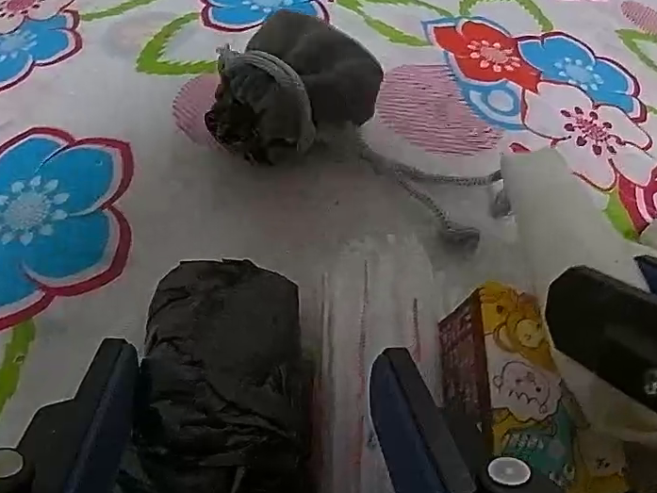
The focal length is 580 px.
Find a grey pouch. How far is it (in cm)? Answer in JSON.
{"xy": [299, 81], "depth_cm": 19.4}
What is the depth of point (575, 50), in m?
0.28
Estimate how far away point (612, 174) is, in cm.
21.2
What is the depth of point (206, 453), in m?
0.11
